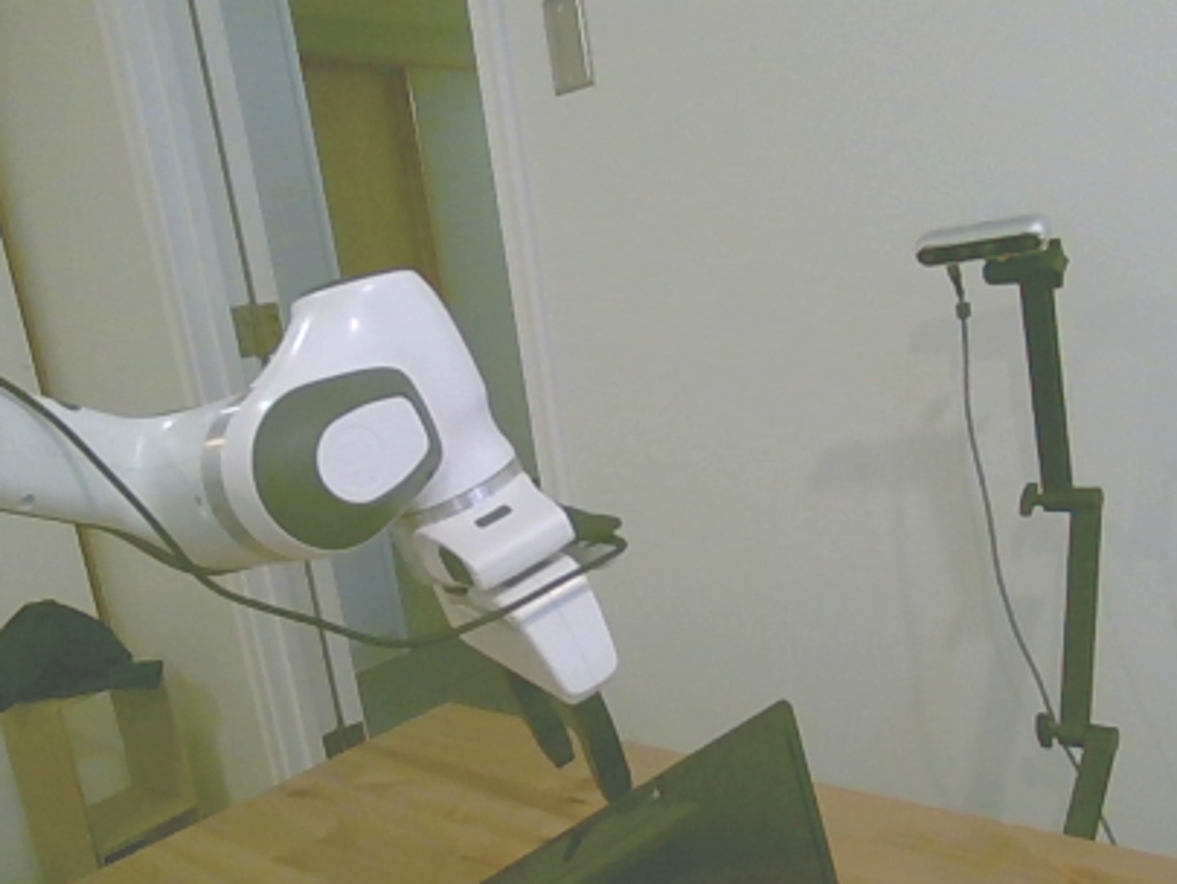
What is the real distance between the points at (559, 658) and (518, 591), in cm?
4.3
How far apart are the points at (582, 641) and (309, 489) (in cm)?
17.0
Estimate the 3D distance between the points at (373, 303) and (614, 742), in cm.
29.6
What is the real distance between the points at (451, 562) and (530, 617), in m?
0.059
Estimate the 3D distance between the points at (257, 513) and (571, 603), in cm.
17.2
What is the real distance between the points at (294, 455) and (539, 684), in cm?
27.9
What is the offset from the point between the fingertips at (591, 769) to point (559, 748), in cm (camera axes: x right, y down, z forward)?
-2.3, -0.9, 3.2
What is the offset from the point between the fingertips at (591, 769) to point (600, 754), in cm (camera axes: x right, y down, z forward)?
0.7, -1.9, -6.0
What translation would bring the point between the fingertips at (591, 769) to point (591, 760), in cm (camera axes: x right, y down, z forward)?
0.2, -1.6, -6.2
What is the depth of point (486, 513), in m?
0.652
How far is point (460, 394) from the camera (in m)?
0.643
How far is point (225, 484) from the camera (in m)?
0.577
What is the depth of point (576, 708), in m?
0.683
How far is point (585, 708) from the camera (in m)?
0.686
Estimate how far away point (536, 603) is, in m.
0.625
